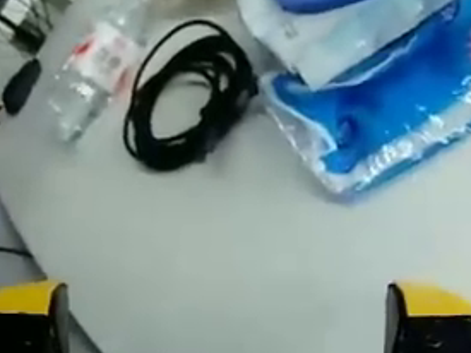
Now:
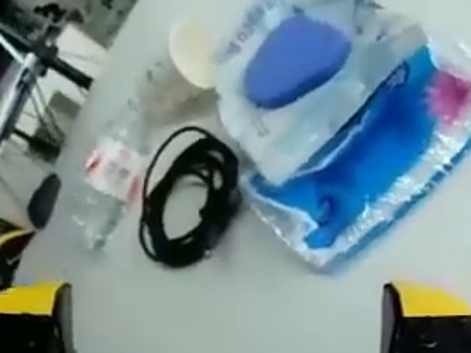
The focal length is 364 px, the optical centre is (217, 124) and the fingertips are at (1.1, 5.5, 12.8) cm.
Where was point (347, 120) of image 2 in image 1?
[394, 38]
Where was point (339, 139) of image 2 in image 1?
[380, 58]
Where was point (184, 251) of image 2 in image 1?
[172, 152]
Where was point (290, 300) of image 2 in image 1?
[294, 225]
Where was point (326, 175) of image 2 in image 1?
[354, 94]
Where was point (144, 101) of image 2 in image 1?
out of view
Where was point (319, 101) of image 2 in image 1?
[367, 12]
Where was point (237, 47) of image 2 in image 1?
out of view
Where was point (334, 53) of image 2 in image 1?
out of view
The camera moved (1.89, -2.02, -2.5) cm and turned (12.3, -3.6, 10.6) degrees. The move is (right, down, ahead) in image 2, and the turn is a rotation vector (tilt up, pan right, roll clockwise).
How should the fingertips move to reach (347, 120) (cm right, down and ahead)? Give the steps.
Match in image 1: (394, 38)
Lens distortion: too large to triangulate
Depth ≈ 17.5 cm
Right of the camera ≈ 6.5 cm
Down from the camera ≈ -0.2 cm
From the fingertips = (right, down, depth) - fingertips = (6.5, -0.2, 17.5) - (1.1, 5.5, 12.8) = (5.4, -5.7, 4.7) cm
Between the fingers? no
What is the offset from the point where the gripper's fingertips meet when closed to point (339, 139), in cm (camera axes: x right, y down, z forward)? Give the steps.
Match in image 1: (380, 58)
Lens distortion: too large to triangulate
Depth ≈ 18.1 cm
Right of the camera ≈ 6.3 cm
Down from the camera ≈ 0.8 cm
From the fingertips = (right, down, depth) - fingertips = (6.3, 0.8, 18.1) - (1.1, 5.5, 12.8) = (5.2, -4.7, 5.3) cm
Between the fingers? no
